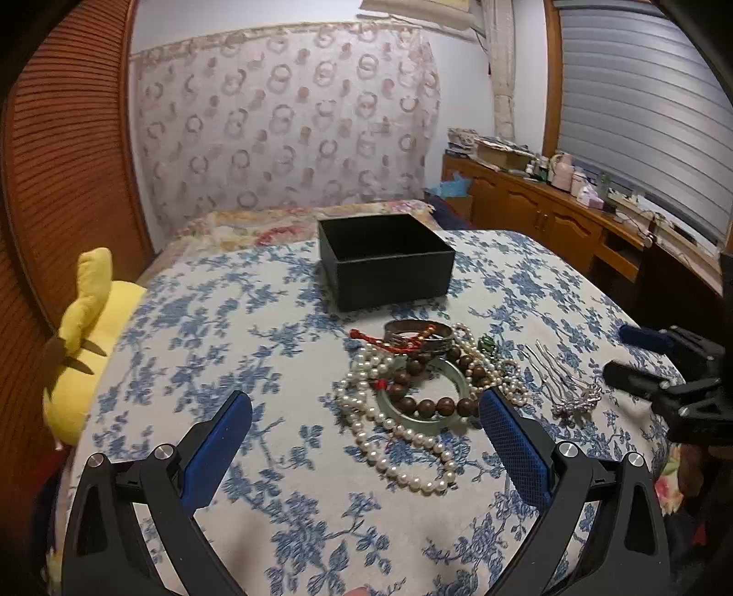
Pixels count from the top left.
Say the depth of the surface at (315, 93).

roughly 5.1 feet

What depth would a depth sensor at the camera report for the surface at (360, 196)?

roughly 7.0 feet

What is the distance between the camera and the surface at (408, 545)?

roughly 0.4 feet

